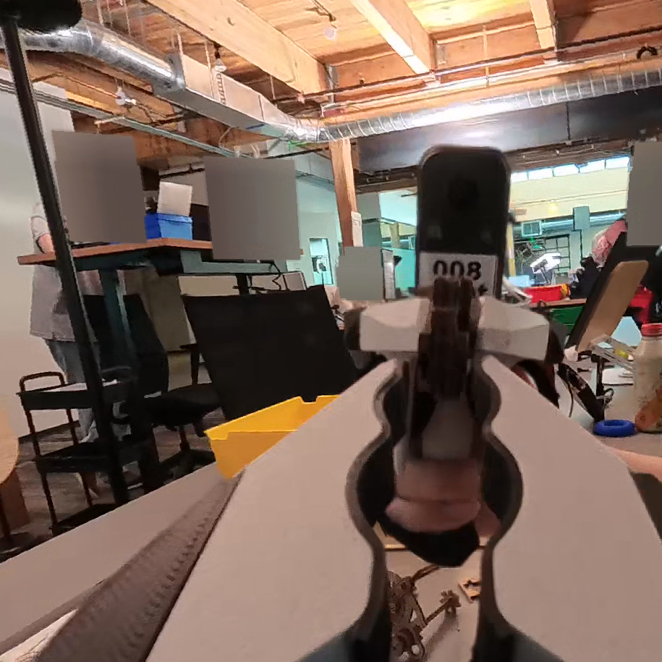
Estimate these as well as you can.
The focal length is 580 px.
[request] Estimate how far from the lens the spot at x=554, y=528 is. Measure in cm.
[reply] About 7.6 cm.
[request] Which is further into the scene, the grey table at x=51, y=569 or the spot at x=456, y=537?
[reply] The grey table at x=51, y=569.
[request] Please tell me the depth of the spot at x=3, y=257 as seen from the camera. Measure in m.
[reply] About 5.549 m.
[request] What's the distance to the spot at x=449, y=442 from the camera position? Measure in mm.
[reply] About 220 mm.
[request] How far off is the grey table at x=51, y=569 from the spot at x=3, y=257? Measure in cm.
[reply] About 546.2 cm.
